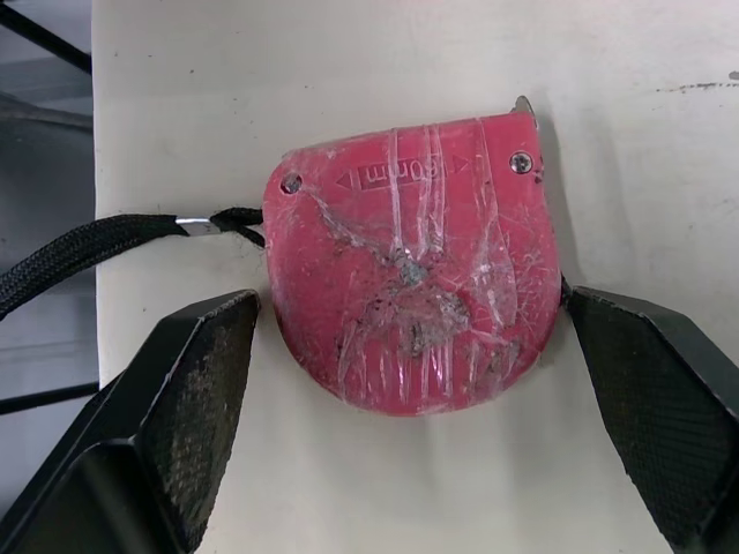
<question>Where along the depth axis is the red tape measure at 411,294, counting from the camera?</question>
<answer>Depth: 8.6 centimetres.</answer>
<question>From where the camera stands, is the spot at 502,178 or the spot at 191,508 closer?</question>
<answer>The spot at 191,508 is closest.</answer>
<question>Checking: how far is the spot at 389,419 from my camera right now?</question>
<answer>Approximately 9.9 centimetres.</answer>
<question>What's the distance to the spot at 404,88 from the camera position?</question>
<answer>10.8 centimetres or so.</answer>
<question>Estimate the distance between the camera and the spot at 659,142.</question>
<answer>10.4 centimetres or so.</answer>
